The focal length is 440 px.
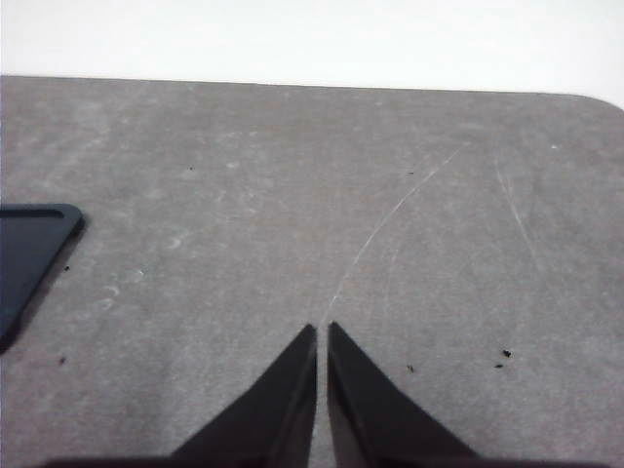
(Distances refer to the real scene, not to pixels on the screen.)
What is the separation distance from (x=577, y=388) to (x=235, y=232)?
0.255 meters

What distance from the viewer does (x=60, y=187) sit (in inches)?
15.58

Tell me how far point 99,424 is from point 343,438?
0.174 meters

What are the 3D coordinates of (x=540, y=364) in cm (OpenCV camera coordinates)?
(13.1, 7.8, 26.3)

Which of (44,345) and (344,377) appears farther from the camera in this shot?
(44,345)

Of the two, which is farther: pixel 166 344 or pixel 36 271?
pixel 36 271

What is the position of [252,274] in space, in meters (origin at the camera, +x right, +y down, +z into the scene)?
(-0.049, 0.030, 0.315)

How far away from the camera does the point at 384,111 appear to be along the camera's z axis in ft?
1.986

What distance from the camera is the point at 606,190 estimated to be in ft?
1.471

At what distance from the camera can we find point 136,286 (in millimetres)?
298

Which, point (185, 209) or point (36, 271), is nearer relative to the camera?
point (36, 271)

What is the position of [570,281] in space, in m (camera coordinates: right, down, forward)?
(0.186, 0.036, 0.327)

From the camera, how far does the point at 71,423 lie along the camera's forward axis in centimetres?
21.6

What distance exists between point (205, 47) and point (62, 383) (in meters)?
0.522

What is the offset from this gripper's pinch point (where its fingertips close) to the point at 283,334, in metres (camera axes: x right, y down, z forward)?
(-0.024, 0.033, 0.148)

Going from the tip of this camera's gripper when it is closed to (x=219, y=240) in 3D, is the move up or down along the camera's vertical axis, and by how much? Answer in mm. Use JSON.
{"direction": "up", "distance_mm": 24}

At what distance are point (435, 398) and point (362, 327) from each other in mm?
61

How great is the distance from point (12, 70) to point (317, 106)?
445 mm

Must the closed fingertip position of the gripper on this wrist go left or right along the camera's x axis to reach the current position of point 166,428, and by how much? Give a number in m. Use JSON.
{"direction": "left", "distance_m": 0.077}

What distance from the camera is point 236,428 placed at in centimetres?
7.3

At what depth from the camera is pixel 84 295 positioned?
28.8 cm

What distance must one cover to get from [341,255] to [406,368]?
0.107 metres

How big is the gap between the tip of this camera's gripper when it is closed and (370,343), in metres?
0.153

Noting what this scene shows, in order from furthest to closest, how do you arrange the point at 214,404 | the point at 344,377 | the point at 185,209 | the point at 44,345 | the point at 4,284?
the point at 185,209, the point at 4,284, the point at 44,345, the point at 214,404, the point at 344,377

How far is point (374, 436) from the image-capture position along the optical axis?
0.232ft

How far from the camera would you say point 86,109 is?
54.9 centimetres

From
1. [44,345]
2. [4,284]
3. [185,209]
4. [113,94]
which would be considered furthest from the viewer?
[113,94]
